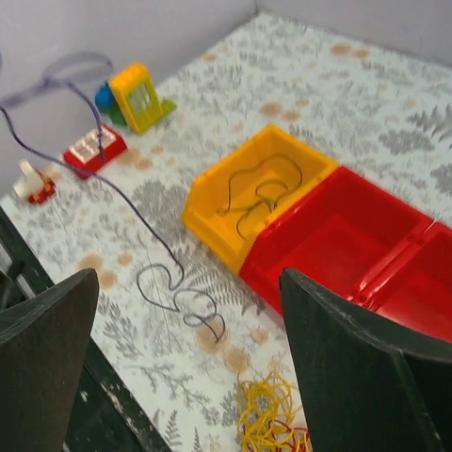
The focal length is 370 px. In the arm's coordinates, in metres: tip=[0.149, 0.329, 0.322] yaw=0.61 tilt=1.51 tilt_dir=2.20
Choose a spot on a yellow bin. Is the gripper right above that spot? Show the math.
Yellow bin: pixel (252, 185)
Spot straight below the gripper: (258, 414)
Gap right in the image ~ 0.022 m
Gap up in the image ~ 0.304 m
Image right, in the arm's axes = (cos(yaw), sin(yaw)) = (cos(0.61), sin(0.61)) = (0.820, 0.573)
Image up, in the arm's axes = (-sin(yaw), cos(yaw)) = (-0.573, 0.820)
Move = gap right * image right + gap up * image up = 0.022 * (0.820, 0.573) + 0.304 * (-0.573, 0.820) = (-0.156, 0.262) m
Goal = tip + move = (0.149, 0.329) + (-0.156, 0.262) = (-0.007, 0.591) m
Length of the move = sqrt((-0.156)**2 + 0.262**2) = 0.305 m
Lined up (within 0.02 m)? 0.305 >= 0.02, so no
